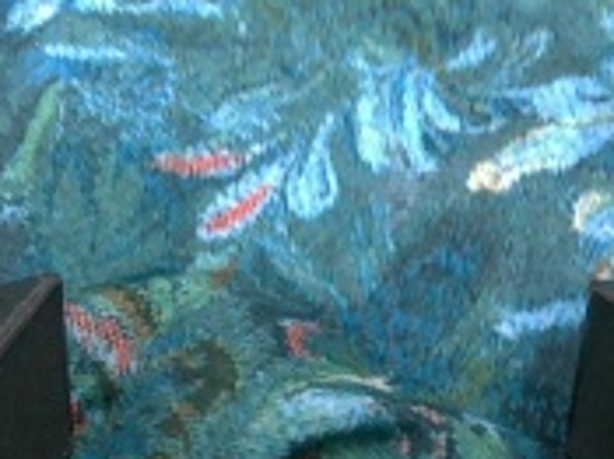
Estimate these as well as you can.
(1) Estimate depth: the surface at column 499, row 373. Reply in plain English.
Solution: Maybe 11.3 cm.
(2) How far is the surface at column 92, row 222 from where the picture was taken? Reply in plain English.
Solution: Roughly 12.7 cm.
(3) I'd like the distance from the camera to the surface at column 292, row 338. Reply in plain English.
Solution: Close to 11.5 cm.
(4) please estimate depth for the surface at column 96, row 278
Reply in plain English.
Solution: It's about 12.3 cm away.
(5) Quick one: depth of the surface at column 345, row 292? Reply in plain English.
Solution: I'd estimate 12.1 cm.
(6) Distance from the surface at column 292, row 338 to the surface at column 92, row 222? Reply in plain English.
Solution: ~4.0 cm
(7) Has the surface at column 96, row 247 got more than 7 cm of space between it and the camera? True or false?
Solution: True
